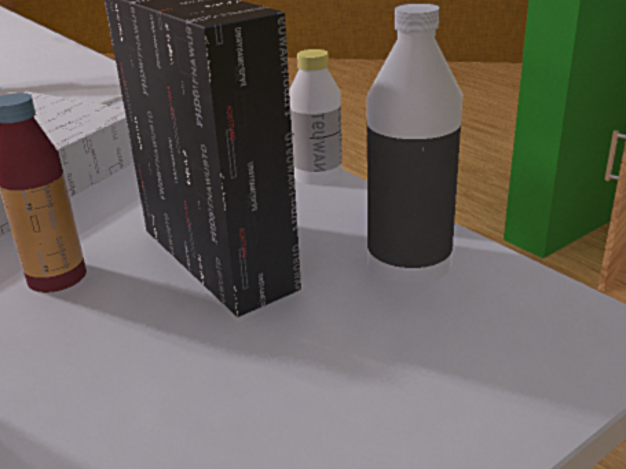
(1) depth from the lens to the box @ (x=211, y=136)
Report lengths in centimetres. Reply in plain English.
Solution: 44.5 centimetres, roughly.
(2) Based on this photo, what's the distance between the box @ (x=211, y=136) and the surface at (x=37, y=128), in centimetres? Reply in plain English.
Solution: ~15.3 centimetres
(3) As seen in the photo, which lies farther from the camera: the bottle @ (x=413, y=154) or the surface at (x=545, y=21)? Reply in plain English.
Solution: The surface at (x=545, y=21) is the more distant one.
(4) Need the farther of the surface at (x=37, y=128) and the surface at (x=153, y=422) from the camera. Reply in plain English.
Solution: The surface at (x=37, y=128) is farther.
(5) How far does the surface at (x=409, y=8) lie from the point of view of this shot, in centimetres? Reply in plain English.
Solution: It's 46.8 centimetres away.
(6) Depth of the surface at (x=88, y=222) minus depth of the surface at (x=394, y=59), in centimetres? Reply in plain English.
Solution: Depth difference is 17.7 centimetres.
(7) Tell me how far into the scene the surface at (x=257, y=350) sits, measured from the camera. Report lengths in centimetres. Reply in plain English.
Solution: Roughly 47.8 centimetres from the viewpoint.
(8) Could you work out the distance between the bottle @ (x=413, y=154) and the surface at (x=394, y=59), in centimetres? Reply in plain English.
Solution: Somewhere around 6.8 centimetres.
